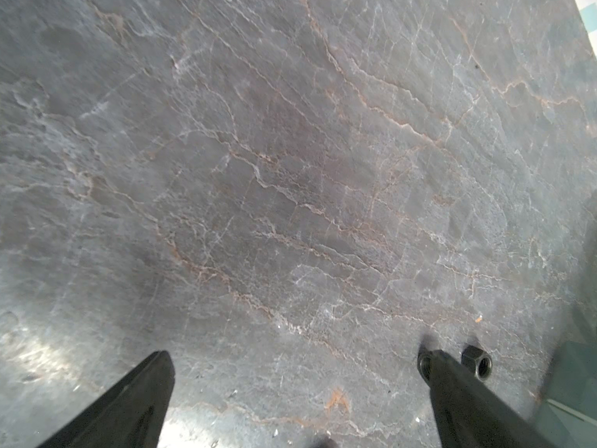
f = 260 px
For this image, is the surface at [487, 71] less than 500 mm away from the camera? Return JSON.
Answer:
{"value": true}
Based on this photo, what's the distance between the surface at [590, 36] and the surface at [512, 11]? Use millimeters. Return JSON.
Answer:
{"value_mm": 165}
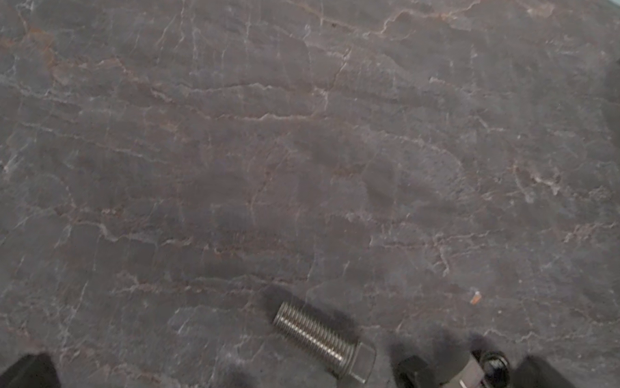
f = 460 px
For this image, is the surface at [243, 31] less than 100 mm away from the camera? Return JSON.
Answer:
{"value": false}
Based on this photo, what's the distance between the surface at [482, 340] and the surface at [243, 31]? Use millimeters. Return JSON.
Answer:
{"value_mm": 232}
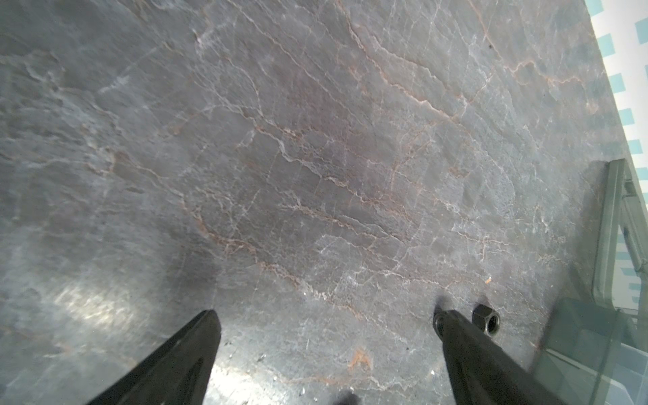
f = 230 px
For this image, is the surface at [240, 115] less than 200 mm away from the camera? Return JSON.
Answer:
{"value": true}
Based on this photo, what's the distance between the surface at [250, 134] and the surface at [568, 379]? Use millimeters. Return JSON.
Answer:
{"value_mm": 349}
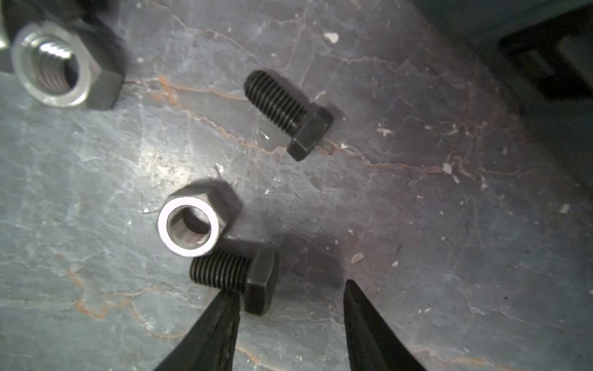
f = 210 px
For this image, is the surface at [411, 270] less than 200 mm away from the camera? Return JSON.
Answer:
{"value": true}
Based on this photo, what's the distance between the surface at [502, 110] and the surface at [263, 51]? Use millimeters. Return JSON.
Answer:
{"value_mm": 102}
